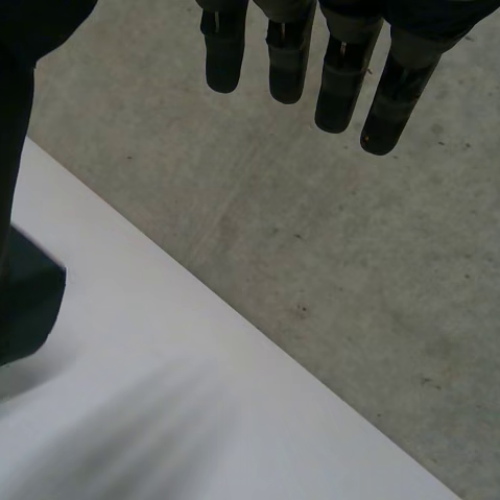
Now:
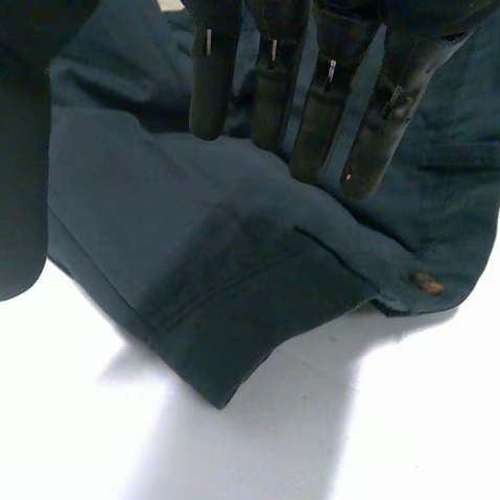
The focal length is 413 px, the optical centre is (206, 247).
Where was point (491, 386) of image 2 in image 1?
out of view
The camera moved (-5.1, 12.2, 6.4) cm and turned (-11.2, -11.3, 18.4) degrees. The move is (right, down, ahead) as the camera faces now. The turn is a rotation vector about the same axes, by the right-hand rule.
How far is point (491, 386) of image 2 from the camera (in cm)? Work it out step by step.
Match in image 1: out of view, so can't triangulate
Estimated depth ≈ 18.4 cm
